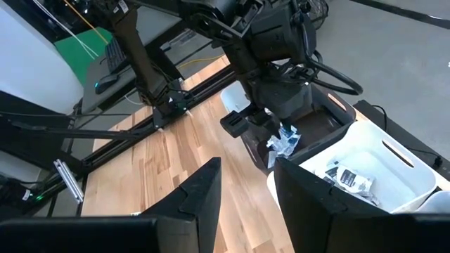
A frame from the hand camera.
the white bin near (403, 185) forward separation from the gripper tips along the gripper's axis ... 7.9 in
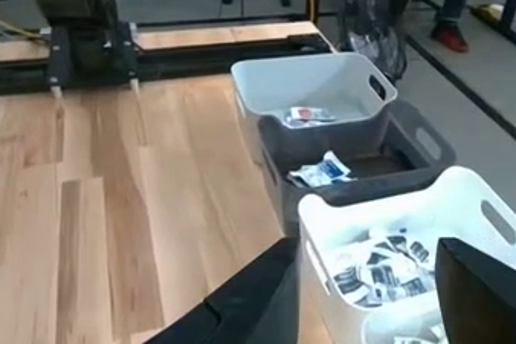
the white bin near (438, 208) forward separation from the gripper tips along the gripper's axis ... 15.5 in
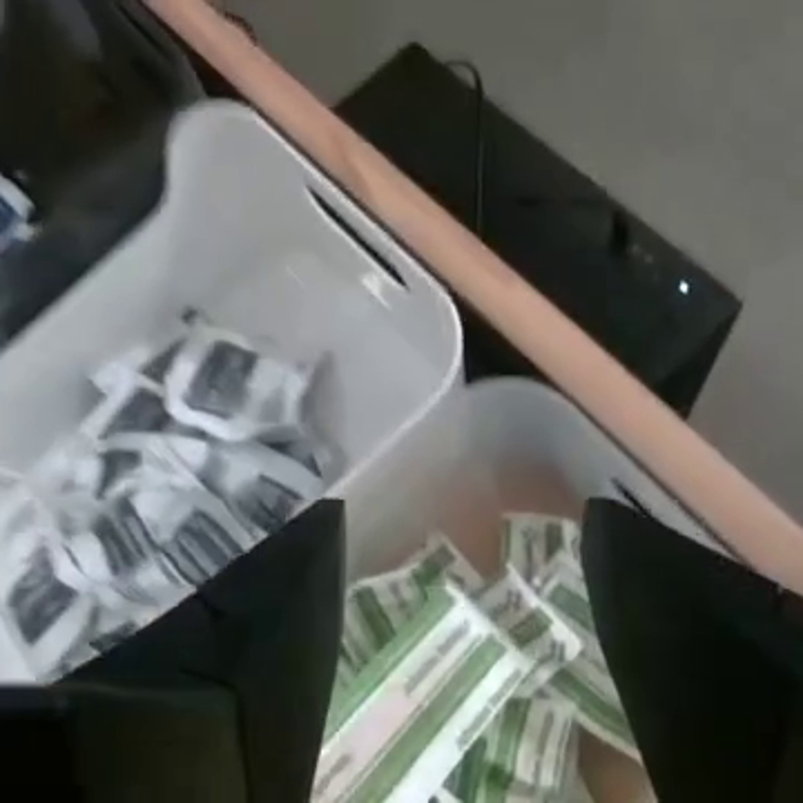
the dark bin near (52, 108) forward separation from the gripper tips along the gripper's axis ... 11.2 in
